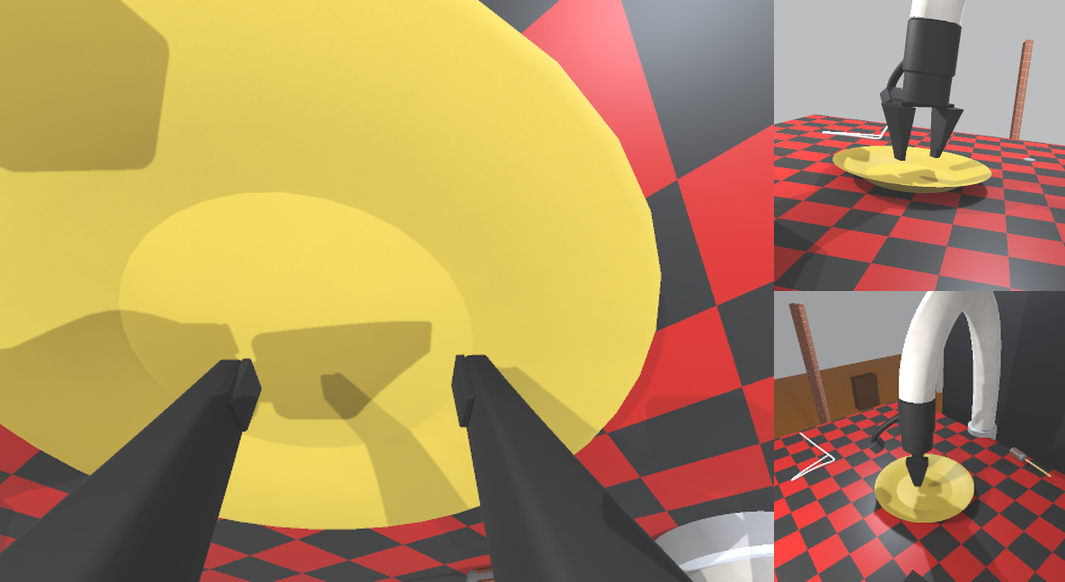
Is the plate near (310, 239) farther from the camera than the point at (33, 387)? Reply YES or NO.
NO.
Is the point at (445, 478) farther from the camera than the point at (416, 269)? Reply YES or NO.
YES.
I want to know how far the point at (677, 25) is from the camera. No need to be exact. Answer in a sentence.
Measured from the camera, the point at (677, 25) is 7 centimeters away.
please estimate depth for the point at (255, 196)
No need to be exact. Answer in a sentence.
From the lens, the point at (255, 196) is about 9 centimeters away.
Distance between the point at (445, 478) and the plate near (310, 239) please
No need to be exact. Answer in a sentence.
The distance separating the point at (445, 478) and the plate near (310, 239) is roughly 13 centimeters.
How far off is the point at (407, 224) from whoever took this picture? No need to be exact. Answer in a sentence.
Measured from the camera, the point at (407, 224) is 9 centimeters away.
